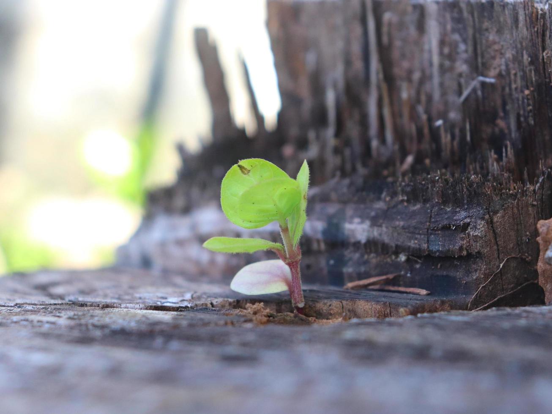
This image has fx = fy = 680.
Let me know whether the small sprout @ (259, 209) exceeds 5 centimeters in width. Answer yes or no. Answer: no
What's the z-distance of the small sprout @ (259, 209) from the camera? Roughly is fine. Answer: 17 centimeters
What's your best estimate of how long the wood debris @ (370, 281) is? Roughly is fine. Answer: 2 centimeters
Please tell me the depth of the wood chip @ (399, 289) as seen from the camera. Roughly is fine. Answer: 19 centimeters
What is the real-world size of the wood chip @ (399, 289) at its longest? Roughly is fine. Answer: 2 centimeters
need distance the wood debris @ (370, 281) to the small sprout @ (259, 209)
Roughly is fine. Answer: 5 centimeters
